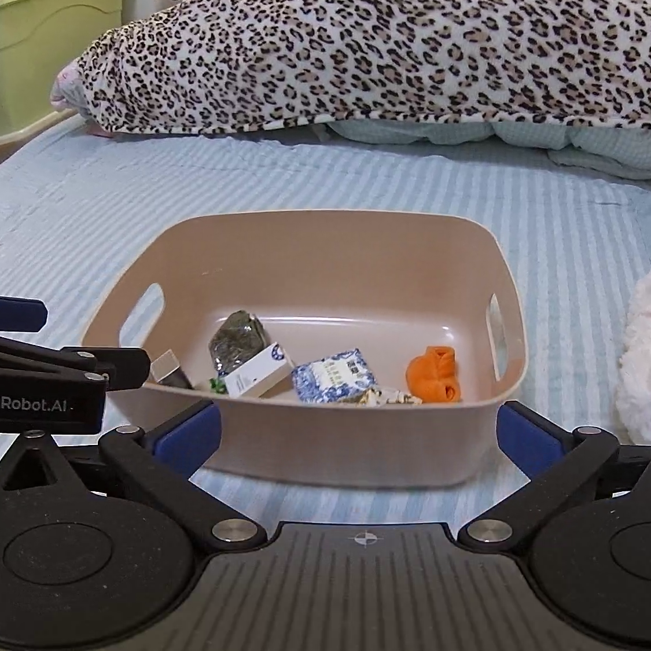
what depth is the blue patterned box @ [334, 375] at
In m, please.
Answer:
0.342 m
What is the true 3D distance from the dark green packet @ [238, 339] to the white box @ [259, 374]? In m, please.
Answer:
0.050 m
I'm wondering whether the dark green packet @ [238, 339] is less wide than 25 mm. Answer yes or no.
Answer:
no
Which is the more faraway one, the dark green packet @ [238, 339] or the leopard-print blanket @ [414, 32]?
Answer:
the leopard-print blanket
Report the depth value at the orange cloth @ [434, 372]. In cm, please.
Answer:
34.4 cm
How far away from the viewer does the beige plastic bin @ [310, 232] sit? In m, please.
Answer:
0.373 m
